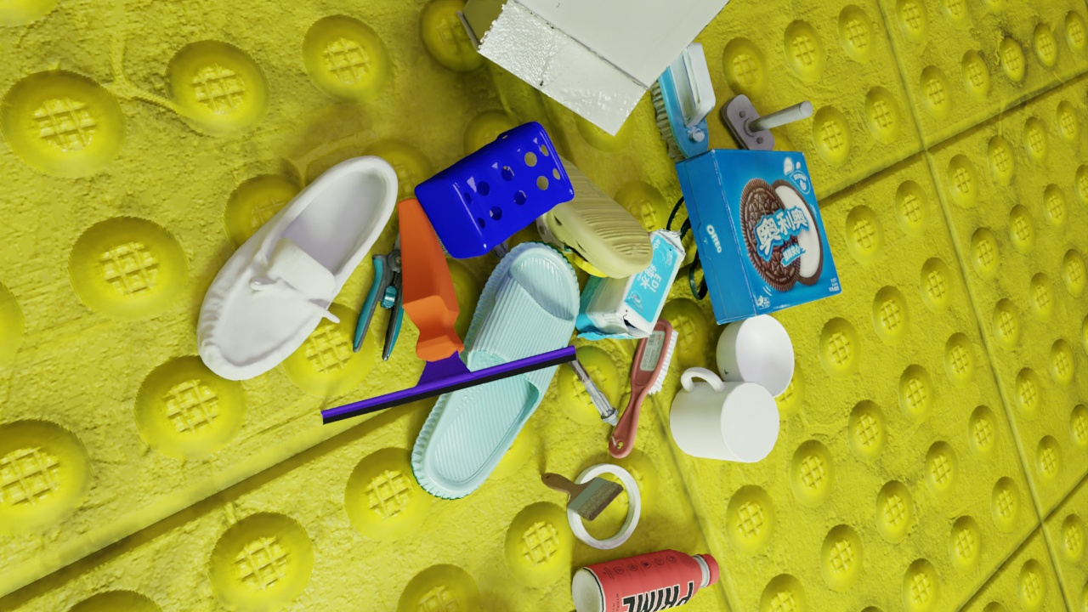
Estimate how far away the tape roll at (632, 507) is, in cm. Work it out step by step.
Edge pixels: (604, 463), (604, 550)
Real size parallel to the image plane ≈ 9.7 cm
Size in pixels = 550 − 463 = 87 px
Focal length ≈ 780 px
Distance = focal length × real size / size in pixels = 780 × 9.7 / 87 = 87.0 cm
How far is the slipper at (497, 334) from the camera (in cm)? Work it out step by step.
Edge pixels: (556, 249), (444, 499)
Real size parallel to the image plane ≈ 27.0 cm
Size in pixels = √((556 − 444)² + (499 − 249)²) = 274 px
Distance = focal length × real size / size in pixels = 780 × 27.0 / 274 = 76.9 cm
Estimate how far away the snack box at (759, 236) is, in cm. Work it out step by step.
Edge pixels: (736, 149), (780, 310)
Real size parallel to the image plane ≈ 20.4 cm
Size in pixels = √((780 − 736)² + (310 − 149)²) = 167 px
Distance = focal length × real size / size in pixels = 780 × 20.4 / 167 = 95.3 cm
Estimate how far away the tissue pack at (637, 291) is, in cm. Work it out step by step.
Edge pixels: (661, 229), (614, 339)
Real size parallel to the image plane ≈ 13.3 cm
Size in pixels = √((661 − 614)² + (339 − 229)²) = 120 px
Distance = focal length × real size / size in pixels = 780 × 13.3 / 120 = 86.5 cm
